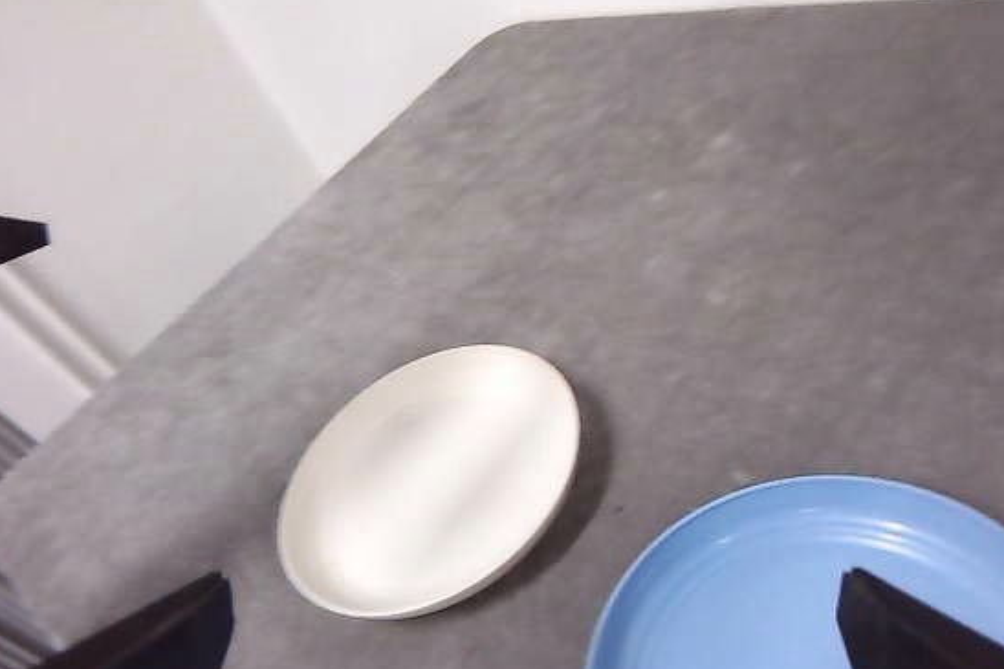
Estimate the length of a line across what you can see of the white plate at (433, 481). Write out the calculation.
True size ≈ 19.4 cm
Edges: (313, 601), (550, 364)
Size in pixels = √((550 − 313)² + (601 − 364)²) = 335 px
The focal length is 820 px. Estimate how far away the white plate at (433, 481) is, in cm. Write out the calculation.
Distance from the camera = focal length × true size / size in pixels = 820 × 19.4 / 335 = 47.5 cm
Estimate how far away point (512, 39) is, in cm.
91.7
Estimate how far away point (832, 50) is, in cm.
65.4
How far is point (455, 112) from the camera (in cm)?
85.4
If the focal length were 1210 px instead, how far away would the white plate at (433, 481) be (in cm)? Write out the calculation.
Distance from the camera = focal length × true size / size in pixels = 1210 × 19.4 / 335 = 70.1 cm
